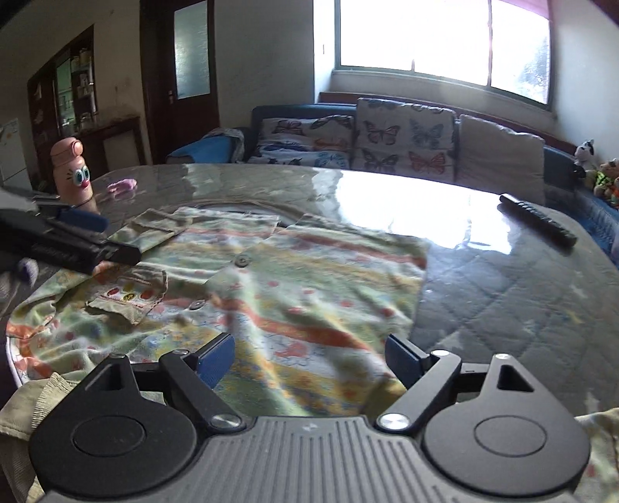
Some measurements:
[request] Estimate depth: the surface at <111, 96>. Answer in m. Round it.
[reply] 2.0
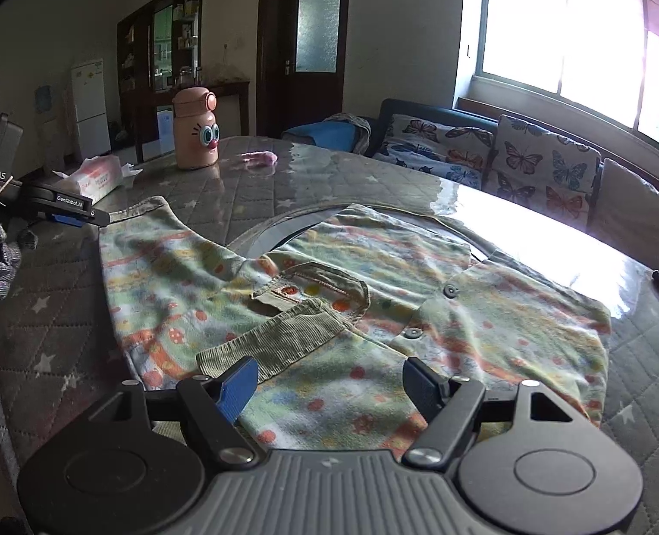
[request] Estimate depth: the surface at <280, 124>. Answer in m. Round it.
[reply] 2.7
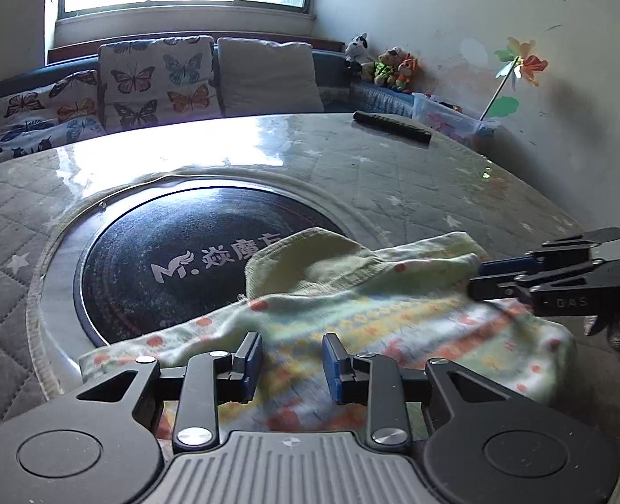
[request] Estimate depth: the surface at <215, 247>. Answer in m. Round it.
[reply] 0.3
